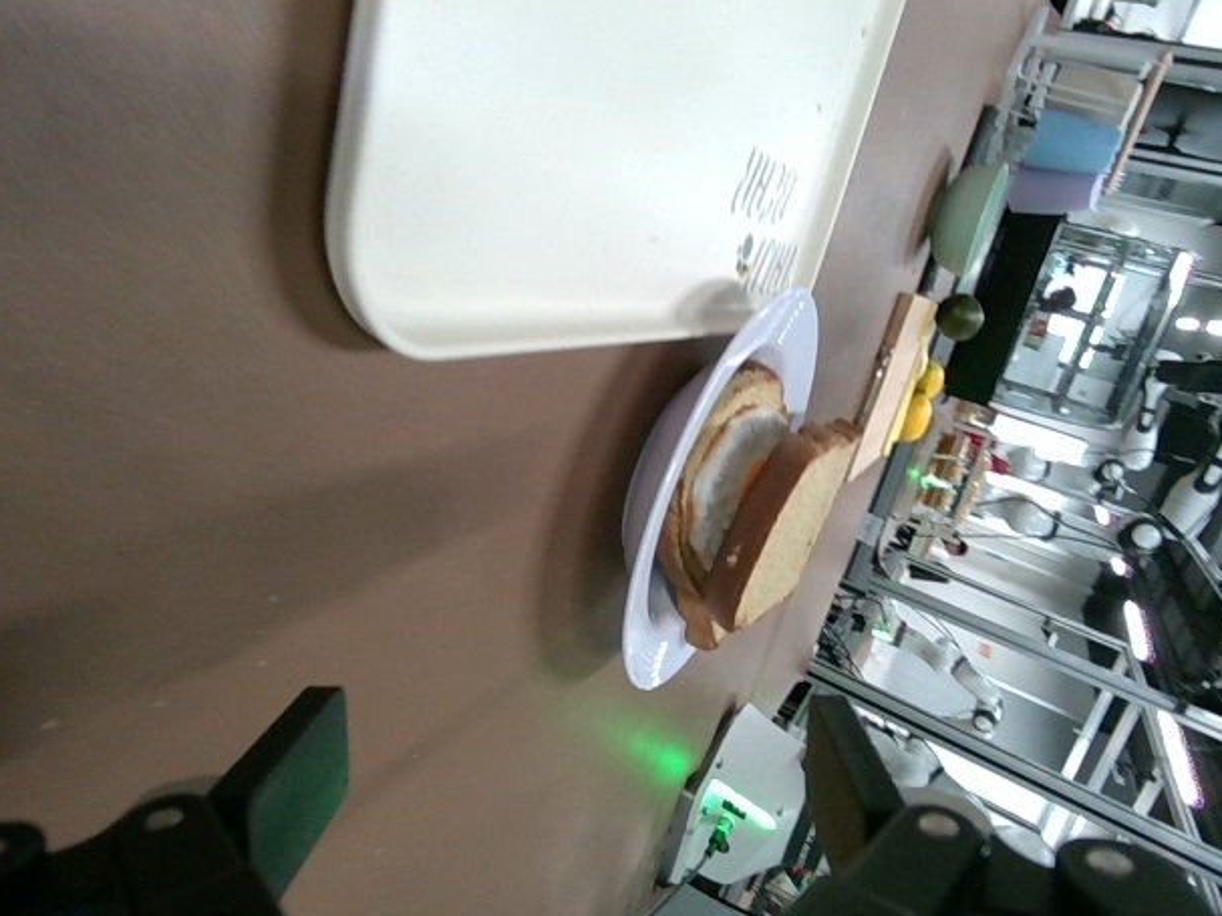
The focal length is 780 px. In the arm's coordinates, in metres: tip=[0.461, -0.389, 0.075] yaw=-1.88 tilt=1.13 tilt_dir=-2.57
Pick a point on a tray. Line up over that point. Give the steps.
Tray: pixel (596, 145)
Spot straight below the gripper: (307, 581)
Offset right in the image ≈ 0.135 m
Offset up in the image ≈ 0.068 m
Image right, in the arm's axes = (cos(yaw), sin(yaw)) = (cos(-1.88), sin(-1.88)) = (-0.304, -0.953)
Image up, in the arm's axes = (-sin(yaw), cos(yaw)) = (0.953, -0.304)
Move = offset right × image right + offset up × image up = 0.135 × (-0.304, -0.953) + 0.068 × (0.953, -0.304) = (0.024, -0.149) m
New position = tip + move = (0.461, -0.389) + (0.024, -0.149) = (0.485, -0.538) m
Distance to move = √(0.024² + (-0.149)²) = 0.151 m
Lined up before moving (within 0.02 m)? 0.151 ≥ 0.02, so no
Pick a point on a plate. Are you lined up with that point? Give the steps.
Plate: pixel (780, 337)
Spot straight below the gripper: (307, 581)
Offset right in the image ≈ 0.262 m
Offset up in the image ≈ -0.064 m, after correcting for the viewing angle (in raw pixels, the point is above the landing spot)
Image right, in the arm's axes = (cos(yaw), sin(yaw)) = (cos(-1.88), sin(-1.88)) = (-0.304, -0.953)
Image up, in the arm's axes = (-sin(yaw), cos(yaw)) = (0.953, -0.304)
Move = offset right × image right + offset up × image up = 0.262 × (-0.304, -0.953) + (-0.064) × (0.953, -0.304) = (-0.141, -0.230) m
New position = tip + move = (0.461, -0.389) + (-0.141, -0.230) = (0.320, -0.619) m
Distance to move = √((-0.141)² + (-0.230)²) = 0.270 m
Lined up (within 0.02 m)? 0.270 ≥ 0.02, so no
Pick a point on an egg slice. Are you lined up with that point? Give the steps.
Egg slice: pixel (745, 441)
Spot straight below the gripper: (307, 581)
Offset right in the image ≈ 0.220 m
Offset up in the image ≈ -0.102 m, after correcting for the viewing angle (in raw pixels, the point is above the landing spot)
Image right, in the arm's axes = (cos(yaw), sin(yaw)) = (cos(-1.88), sin(-1.88)) = (-0.304, -0.953)
Image up, in the arm's axes = (-sin(yaw), cos(yaw)) = (0.953, -0.304)
Move = offset right × image right + offset up × image up = 0.220 × (-0.304, -0.953) + (-0.102) × (0.953, -0.304) = (-0.164, -0.179) m
New position = tip + move = (0.461, -0.389) + (-0.164, -0.179) = (0.297, -0.568) m
Distance to move = √((-0.164)² + (-0.179)²) = 0.243 m
Lined up (within 0.02 m)? 0.243 ≥ 0.02, so no
